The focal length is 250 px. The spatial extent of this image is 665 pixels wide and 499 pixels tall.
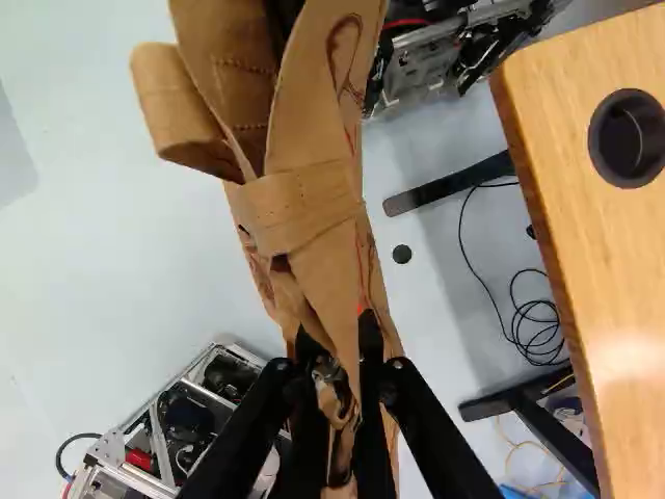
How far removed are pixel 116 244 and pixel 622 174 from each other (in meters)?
1.282

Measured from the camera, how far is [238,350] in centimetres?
90.2

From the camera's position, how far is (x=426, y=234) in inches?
36.63

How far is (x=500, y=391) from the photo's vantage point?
1011 mm

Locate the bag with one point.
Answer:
(312,214)

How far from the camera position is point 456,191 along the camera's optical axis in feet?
2.879

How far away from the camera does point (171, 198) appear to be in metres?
0.886

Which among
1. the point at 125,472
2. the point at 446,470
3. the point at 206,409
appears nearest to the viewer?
the point at 446,470

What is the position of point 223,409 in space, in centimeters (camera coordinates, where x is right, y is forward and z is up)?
(-30.7, 65.0, -39.3)

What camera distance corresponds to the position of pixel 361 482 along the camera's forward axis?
79 millimetres

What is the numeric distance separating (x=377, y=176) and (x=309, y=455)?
90.2 centimetres

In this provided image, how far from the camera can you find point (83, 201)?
2.890 feet

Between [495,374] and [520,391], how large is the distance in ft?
0.348

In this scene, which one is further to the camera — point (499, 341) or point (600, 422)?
point (499, 341)

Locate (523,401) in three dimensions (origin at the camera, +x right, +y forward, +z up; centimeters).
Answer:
(69.7, 93.4, -54.4)

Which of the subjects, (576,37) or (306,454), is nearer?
(306,454)

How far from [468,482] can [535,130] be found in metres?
0.276

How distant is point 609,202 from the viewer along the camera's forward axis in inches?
9.13
